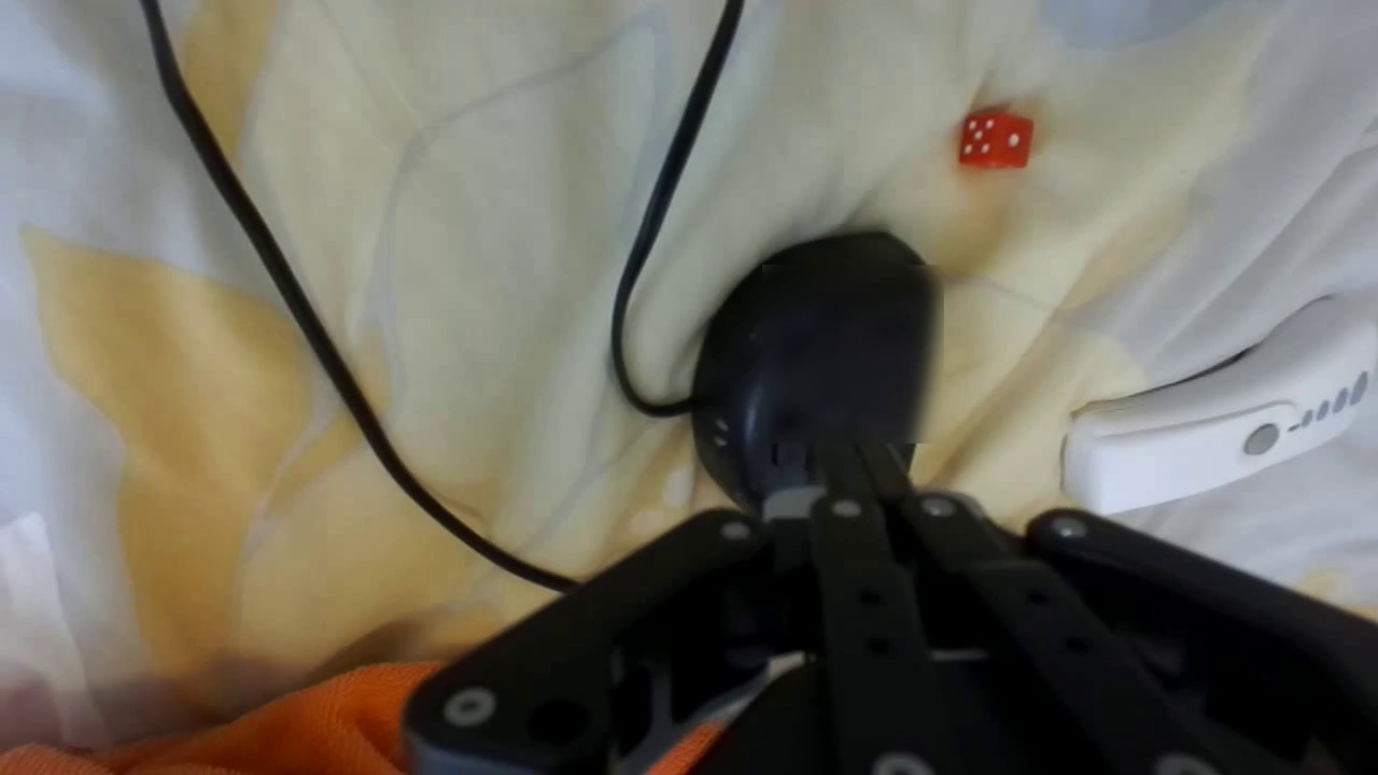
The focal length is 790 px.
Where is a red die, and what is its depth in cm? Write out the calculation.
Location: (996, 140)
Endpoints: (961, 135), (1030, 145)
Apparent size = sqrt((1030 - 961)**2 + (145 - 135)**2) = 70 px
Real size ~ 2.2 cm
Depth = focal length * real size / apparent size = 790 * 2.2 / 70 = 24.8 cm
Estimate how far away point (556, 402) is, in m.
0.24
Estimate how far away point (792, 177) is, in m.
0.23
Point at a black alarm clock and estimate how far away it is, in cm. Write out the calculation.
Location: (791, 344)
Endpoints: (691, 415), (936, 311)
Apparent size = sqrt((936 - 691)**2 + (415 - 311)**2) = 266 px
Real size ~ 7.9 cm
Depth = focal length * real size / apparent size = 790 * 7.9 / 266 = 23.5 cm
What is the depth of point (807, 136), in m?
0.22
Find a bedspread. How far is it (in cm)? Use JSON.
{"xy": [518, 237], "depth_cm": 21.5}
